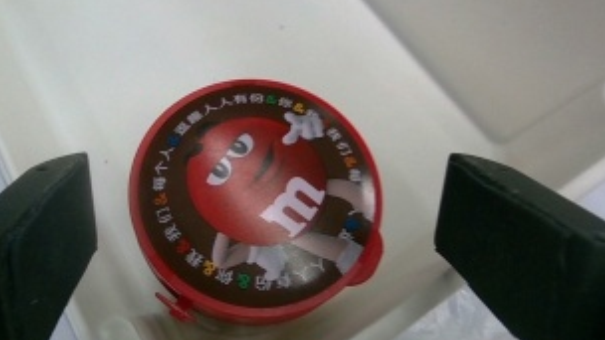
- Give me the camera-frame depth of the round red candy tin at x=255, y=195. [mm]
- Roughly 106 mm from the viewpoint.
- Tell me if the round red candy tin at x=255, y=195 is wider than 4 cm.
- yes
